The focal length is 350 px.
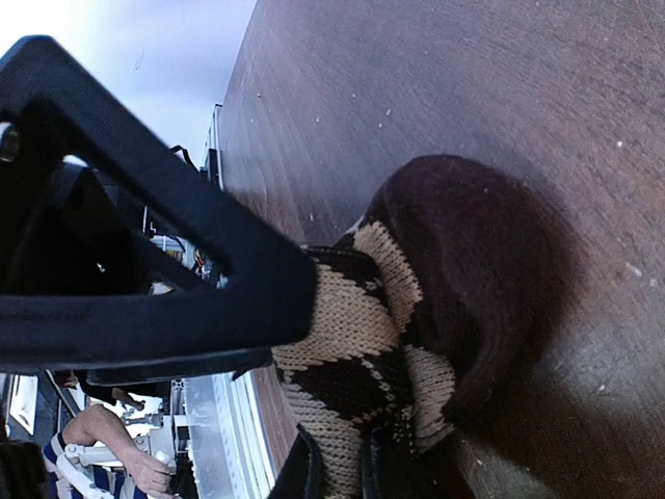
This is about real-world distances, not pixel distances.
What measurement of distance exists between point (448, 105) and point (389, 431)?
0.085 m

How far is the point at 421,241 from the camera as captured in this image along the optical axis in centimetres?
7.6

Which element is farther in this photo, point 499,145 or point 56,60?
point 499,145

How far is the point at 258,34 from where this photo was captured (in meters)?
0.305

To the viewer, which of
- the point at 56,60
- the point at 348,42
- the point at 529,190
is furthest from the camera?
the point at 348,42

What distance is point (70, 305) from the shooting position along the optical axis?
4.2cm

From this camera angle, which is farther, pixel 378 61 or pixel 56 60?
pixel 378 61

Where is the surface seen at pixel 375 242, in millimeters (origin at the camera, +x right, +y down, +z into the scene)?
(10, -1, 89)

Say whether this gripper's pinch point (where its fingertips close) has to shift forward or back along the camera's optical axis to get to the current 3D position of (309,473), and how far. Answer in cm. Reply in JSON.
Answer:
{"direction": "back", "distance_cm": 3.0}

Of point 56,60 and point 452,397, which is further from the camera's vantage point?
point 452,397

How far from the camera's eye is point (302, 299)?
6.1 cm

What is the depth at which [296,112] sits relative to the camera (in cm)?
18.6

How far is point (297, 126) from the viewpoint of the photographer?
18.2 cm

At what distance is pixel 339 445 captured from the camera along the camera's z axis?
7.0 cm

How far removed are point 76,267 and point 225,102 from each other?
370 mm

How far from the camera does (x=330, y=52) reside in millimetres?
154

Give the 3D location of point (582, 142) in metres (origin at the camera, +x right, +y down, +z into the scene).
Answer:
(0.048, -0.020, 0.055)

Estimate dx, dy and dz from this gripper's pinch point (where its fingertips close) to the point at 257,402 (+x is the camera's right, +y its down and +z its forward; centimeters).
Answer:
(-5.5, 4.9, 12.4)

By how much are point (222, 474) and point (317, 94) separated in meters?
0.377

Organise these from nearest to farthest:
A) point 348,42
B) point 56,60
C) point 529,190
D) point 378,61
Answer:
point 56,60, point 529,190, point 378,61, point 348,42

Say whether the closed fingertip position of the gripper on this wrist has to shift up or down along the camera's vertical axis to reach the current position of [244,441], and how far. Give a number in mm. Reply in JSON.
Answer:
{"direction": "down", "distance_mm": 96}

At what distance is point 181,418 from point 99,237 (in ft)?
2.295

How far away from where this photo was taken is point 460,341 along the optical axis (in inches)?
2.78

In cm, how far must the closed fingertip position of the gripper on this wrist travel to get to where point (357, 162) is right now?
9.3

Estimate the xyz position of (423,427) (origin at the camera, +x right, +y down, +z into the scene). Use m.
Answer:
(0.020, 0.042, 0.073)

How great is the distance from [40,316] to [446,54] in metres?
0.112

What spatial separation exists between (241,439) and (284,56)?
291 millimetres
